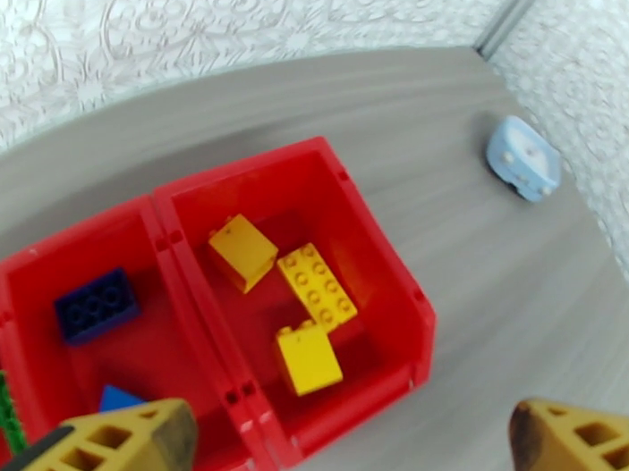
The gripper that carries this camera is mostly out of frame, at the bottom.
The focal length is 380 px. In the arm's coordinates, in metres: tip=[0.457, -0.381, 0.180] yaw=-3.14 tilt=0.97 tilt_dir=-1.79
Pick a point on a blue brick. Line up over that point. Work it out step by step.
Blue brick: pixel (99, 306)
Where the gripper would land: (286, 422)
Gap right in the picture ≈ -0.126 m
Gap up in the picture ≈ 0.059 m
Picture right, in the arm's axes = (cos(yaw), sin(yaw)) = (cos(-3.14), sin(-3.14)) = (-1.000, -0.002)
Picture up, in the arm's axes = (-sin(yaw), cos(yaw)) = (0.002, -1.000)
Move = gap right × picture right + gap up × picture up = -0.126 × (-1.000, -0.002) + 0.059 × (0.002, -1.000) = (0.126, -0.059) m
New position = tip + move = (0.457, -0.381) + (0.126, -0.059) = (0.583, -0.440) m
Distance to move = √(0.126² + (-0.059)²) = 0.139 m
Lined up before moving (within 0.02 m)? 0.139 ≥ 0.02, so no
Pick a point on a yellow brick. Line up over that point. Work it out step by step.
Yellow brick: pixel (306, 349)
Where the gripper would land: (286, 422)
Gap right in the picture ≈ 0.017 m
Gap up in the picture ≈ 0.047 m
Picture right, in the arm's axes = (cos(yaw), sin(yaw)) = (cos(-3.14), sin(-3.14)) = (-1.000, -0.002)
Picture up, in the arm's axes = (-sin(yaw), cos(yaw)) = (0.002, -1.000)
Move = gap right × picture right + gap up × picture up = 0.017 × (-1.000, -0.002) + 0.047 × (0.002, -1.000) = (-0.017, -0.047) m
New position = tip + move = (0.457, -0.381) + (-0.017, -0.047) = (0.440, -0.428) m
Distance to move = √((-0.017)² + (-0.047)²) = 0.050 m
Lined up before moving (within 0.02 m)? 0.050 ≥ 0.02, so no
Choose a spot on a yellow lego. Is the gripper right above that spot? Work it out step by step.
Yellow lego: pixel (246, 251)
Where the gripper would land: (286, 422)
Gap right in the picture ≈ -0.027 m
Gap up in the picture ≈ 0.108 m
Picture right, in the arm's axes = (cos(yaw), sin(yaw)) = (cos(-3.14), sin(-3.14)) = (-1.000, -0.002)
Picture up, in the arm's axes = (-sin(yaw), cos(yaw)) = (0.002, -1.000)
Move = gap right × picture right + gap up × picture up = -0.027 × (-1.000, -0.002) + 0.108 × (0.002, -1.000) = (0.027, -0.108) m
New position = tip + move = (0.457, -0.381) + (0.027, -0.108) = (0.484, -0.489) m
Distance to move = √(0.027² + (-0.108)²) = 0.111 m
Lined up (within 0.02 m)? 0.111 ≥ 0.02, so no
